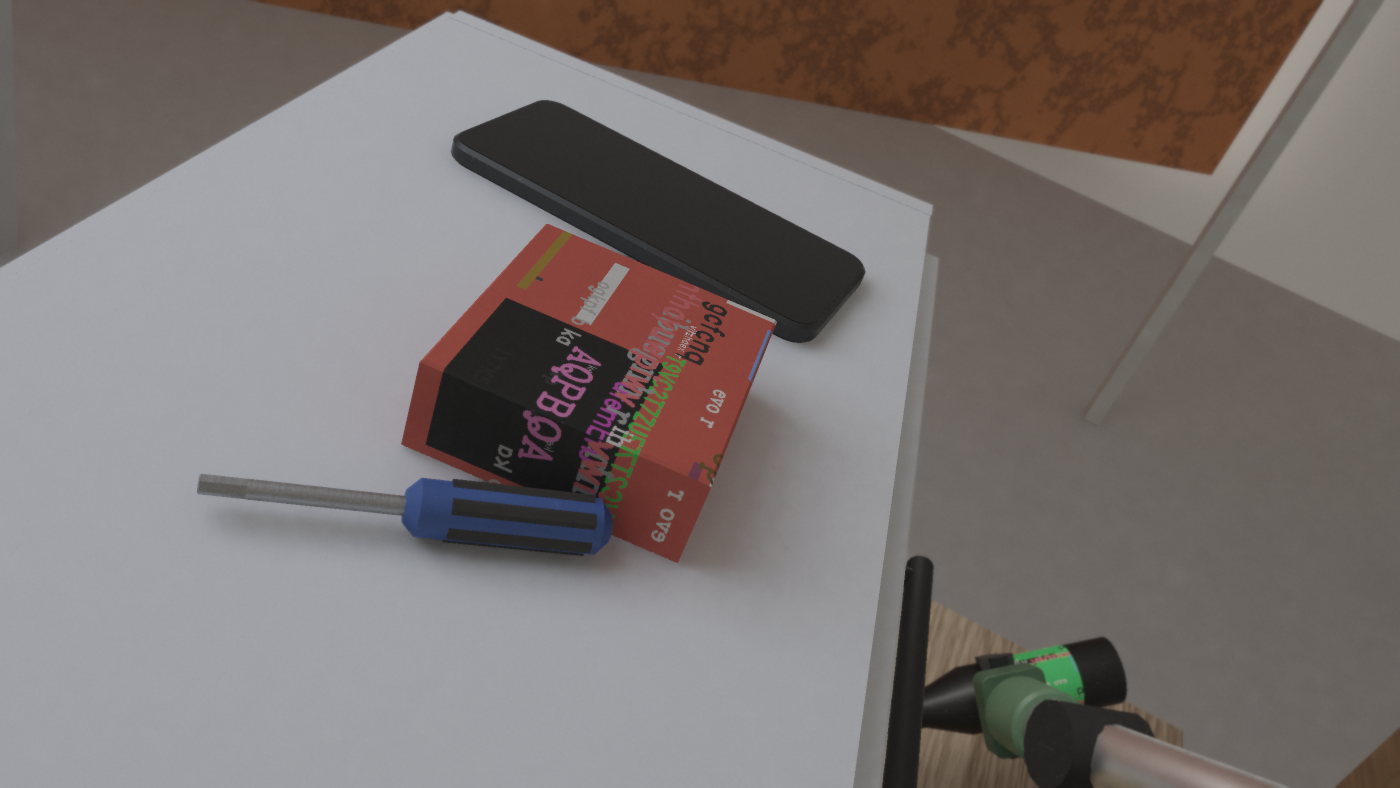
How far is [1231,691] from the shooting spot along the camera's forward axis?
7.901ft

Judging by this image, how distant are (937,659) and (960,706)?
0.257 m

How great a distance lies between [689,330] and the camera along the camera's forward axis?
32.4 cm

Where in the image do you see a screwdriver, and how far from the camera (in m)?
[454, 511], 0.260 m

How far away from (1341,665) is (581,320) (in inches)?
111.33

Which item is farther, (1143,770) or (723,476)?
(1143,770)

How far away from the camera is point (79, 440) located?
0.258 meters

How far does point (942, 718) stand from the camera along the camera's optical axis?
99.3 centimetres

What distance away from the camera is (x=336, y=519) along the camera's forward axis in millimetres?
264

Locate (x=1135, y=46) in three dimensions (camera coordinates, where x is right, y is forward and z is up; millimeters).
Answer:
(1855, 4836, 1480)

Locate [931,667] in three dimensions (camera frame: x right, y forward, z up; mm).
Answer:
(251, 1229, -296)

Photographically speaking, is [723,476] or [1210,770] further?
[1210,770]

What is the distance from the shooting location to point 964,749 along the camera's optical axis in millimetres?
1151

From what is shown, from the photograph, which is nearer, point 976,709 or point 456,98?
point 456,98

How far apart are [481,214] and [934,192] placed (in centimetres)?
392.2

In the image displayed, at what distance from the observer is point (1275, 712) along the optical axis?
240.0cm

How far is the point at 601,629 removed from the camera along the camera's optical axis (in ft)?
0.864

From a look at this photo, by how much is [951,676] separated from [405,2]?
3.330m
